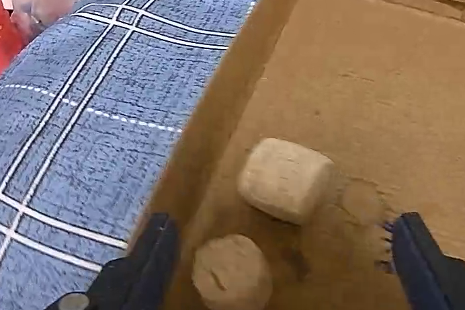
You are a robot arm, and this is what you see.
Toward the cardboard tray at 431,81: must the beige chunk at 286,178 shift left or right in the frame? Right
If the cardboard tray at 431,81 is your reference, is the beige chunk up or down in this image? Down
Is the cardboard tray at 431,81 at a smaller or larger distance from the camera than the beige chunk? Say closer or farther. Farther
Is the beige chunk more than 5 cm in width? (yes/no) No
